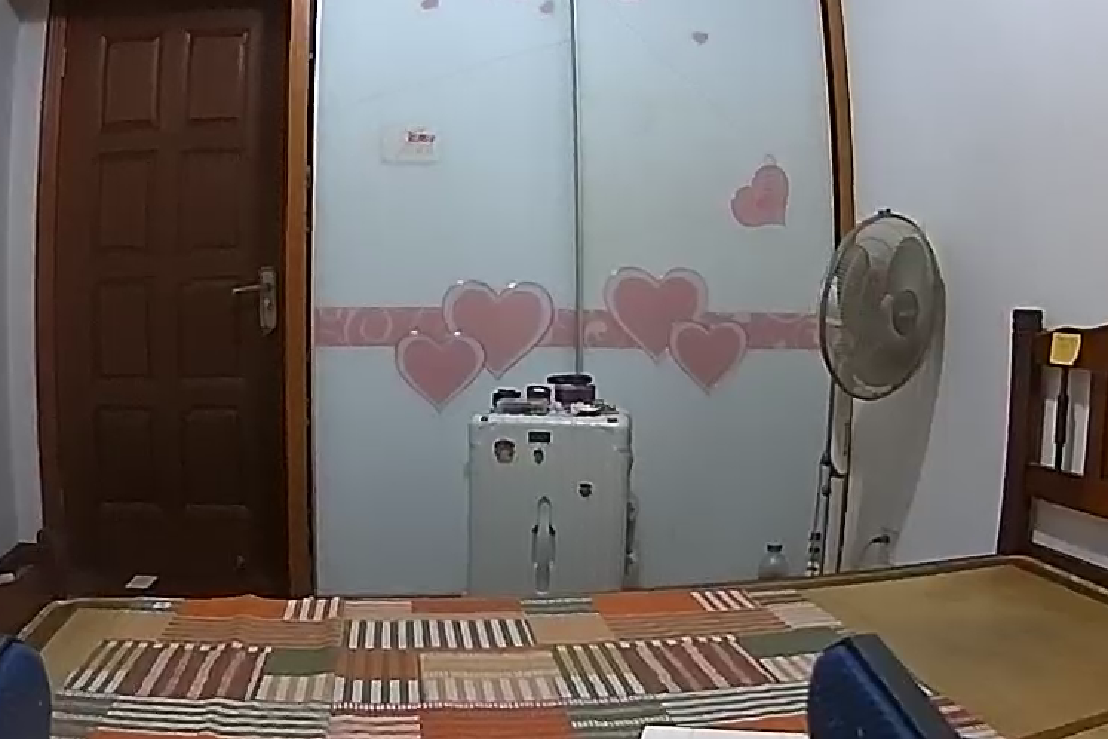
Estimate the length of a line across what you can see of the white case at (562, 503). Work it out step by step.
Real span ≈ 36.1 cm
Edges: (469, 503), (631, 503)
Span in pixels = 631 - 469 = 162 px
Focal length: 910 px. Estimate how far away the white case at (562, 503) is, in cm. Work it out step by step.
Depth = focal length · real span / span in pixels = 910 · 36.1 / 162 = 202.8 cm
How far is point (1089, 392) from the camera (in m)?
1.414
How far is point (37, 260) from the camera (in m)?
2.808
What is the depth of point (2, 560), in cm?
270.9
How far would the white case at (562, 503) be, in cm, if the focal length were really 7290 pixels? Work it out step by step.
Depth = focal length · real span / span in pixels = 7290 · 36.1 / 162 = 1624.5 cm
